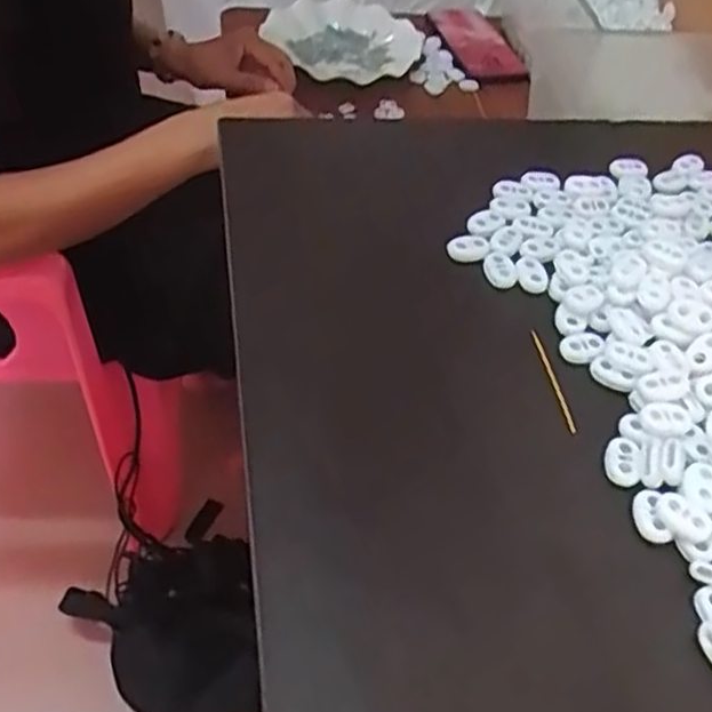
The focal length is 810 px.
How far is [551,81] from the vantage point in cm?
84.8

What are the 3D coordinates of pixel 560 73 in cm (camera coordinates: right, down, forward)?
(21.3, -29.4, 84.0)

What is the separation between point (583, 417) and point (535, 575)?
3.18 inches

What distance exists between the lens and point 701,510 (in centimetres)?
32.6

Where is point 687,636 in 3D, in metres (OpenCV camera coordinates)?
(0.121, 0.102, 0.300)

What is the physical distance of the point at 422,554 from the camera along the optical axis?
31.2cm

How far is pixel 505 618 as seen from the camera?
0.985 ft

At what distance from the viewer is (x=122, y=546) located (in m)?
1.02

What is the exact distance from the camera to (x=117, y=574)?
102.6cm

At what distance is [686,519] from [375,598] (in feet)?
0.42

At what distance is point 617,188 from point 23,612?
1061mm

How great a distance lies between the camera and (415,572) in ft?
1.00

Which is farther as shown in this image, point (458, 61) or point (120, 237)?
point (458, 61)

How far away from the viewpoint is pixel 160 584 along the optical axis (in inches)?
39.15

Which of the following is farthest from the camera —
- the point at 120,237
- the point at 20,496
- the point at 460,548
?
the point at 20,496

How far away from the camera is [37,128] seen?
3.214ft

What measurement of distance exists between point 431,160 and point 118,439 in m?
0.65

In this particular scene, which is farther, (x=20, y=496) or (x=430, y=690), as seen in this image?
(x=20, y=496)

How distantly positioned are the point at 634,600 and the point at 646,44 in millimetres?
674

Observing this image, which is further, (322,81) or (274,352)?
(322,81)

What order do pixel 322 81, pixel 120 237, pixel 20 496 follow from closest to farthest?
pixel 120 237 → pixel 322 81 → pixel 20 496

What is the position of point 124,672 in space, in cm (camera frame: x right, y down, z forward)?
(-27.4, 37.3, 96.8)

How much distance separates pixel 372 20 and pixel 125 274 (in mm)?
491
